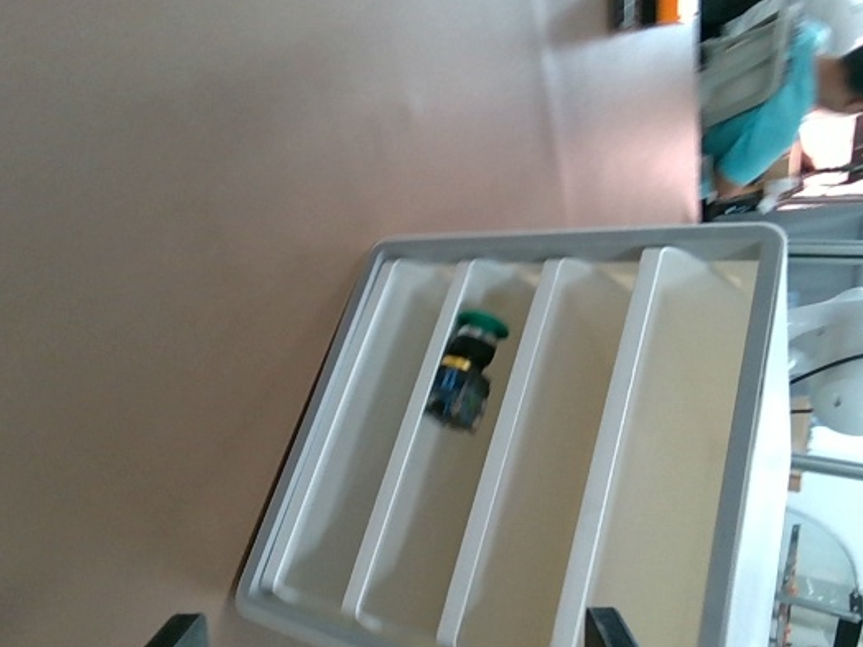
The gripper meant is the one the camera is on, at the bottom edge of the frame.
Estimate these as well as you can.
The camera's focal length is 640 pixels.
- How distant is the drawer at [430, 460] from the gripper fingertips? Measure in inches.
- Estimated at 10.2 in.
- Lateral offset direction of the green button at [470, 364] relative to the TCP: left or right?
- I'd say right.
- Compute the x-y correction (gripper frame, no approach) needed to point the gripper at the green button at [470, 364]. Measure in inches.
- Go 1.2 in to the right and 2.1 in up.
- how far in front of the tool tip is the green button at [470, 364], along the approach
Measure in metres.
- Looks like 0.263 m.
